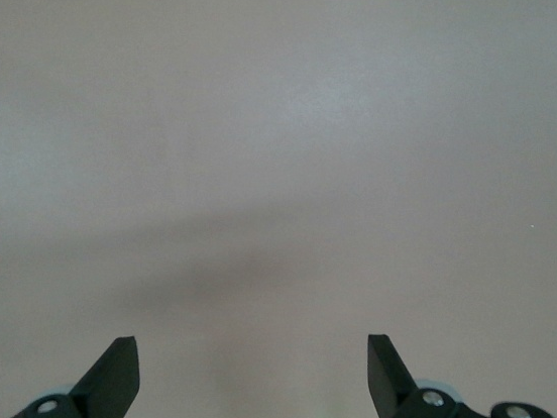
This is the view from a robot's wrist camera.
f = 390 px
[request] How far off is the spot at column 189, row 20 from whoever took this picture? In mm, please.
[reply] Roughly 595mm.
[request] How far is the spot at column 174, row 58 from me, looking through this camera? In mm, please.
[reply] Roughly 606mm.
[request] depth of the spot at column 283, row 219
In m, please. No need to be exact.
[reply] Roughly 0.64m.
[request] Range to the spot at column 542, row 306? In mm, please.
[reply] Roughly 654mm.
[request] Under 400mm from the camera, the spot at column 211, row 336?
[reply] No.
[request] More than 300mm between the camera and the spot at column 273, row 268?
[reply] Yes.
